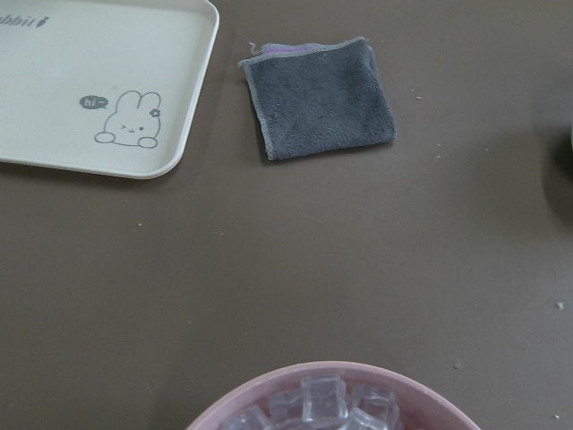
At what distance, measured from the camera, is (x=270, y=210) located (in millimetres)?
362

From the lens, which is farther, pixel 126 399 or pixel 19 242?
pixel 19 242

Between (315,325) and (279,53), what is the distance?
0.866 feet

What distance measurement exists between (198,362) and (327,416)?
0.399 feet

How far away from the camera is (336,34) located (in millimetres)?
441

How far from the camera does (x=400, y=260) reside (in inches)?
13.55

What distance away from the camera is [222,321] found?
32.5 centimetres

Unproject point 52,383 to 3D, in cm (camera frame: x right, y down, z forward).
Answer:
(-17.5, 12.7, 30.7)

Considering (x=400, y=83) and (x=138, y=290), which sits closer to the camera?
(x=138, y=290)

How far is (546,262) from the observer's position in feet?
1.126

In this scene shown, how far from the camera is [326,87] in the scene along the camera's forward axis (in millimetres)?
402

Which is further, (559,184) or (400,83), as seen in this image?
(400,83)

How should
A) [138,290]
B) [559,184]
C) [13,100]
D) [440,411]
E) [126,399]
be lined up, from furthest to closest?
[13,100]
[559,184]
[138,290]
[126,399]
[440,411]

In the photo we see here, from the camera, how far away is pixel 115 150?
1.257 feet

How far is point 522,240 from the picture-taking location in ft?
1.150

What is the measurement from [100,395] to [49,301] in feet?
0.286

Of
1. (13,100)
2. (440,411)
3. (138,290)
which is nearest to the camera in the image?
(440,411)

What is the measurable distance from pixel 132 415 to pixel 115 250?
12.9 cm

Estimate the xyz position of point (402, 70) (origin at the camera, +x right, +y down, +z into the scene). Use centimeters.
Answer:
(11.7, -14.6, 42.2)

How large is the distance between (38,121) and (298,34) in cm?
27.5

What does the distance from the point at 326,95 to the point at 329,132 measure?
4.5cm

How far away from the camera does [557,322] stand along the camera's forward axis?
324 mm

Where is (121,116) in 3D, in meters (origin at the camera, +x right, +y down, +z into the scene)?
(-0.160, -0.093, 0.398)
